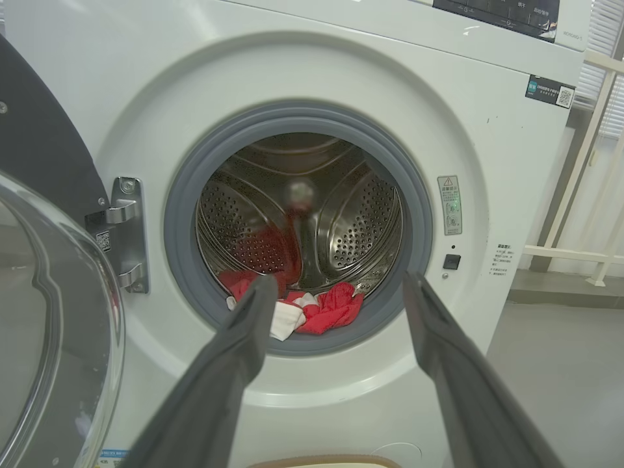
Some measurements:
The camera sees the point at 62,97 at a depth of 12.0 inches.
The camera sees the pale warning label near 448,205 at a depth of 14.9 inches.
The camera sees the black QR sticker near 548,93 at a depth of 12.7 inches.
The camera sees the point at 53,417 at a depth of 10.2 inches.
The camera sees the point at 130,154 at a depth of 13.3 inches.
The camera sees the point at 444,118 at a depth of 13.2 inches.
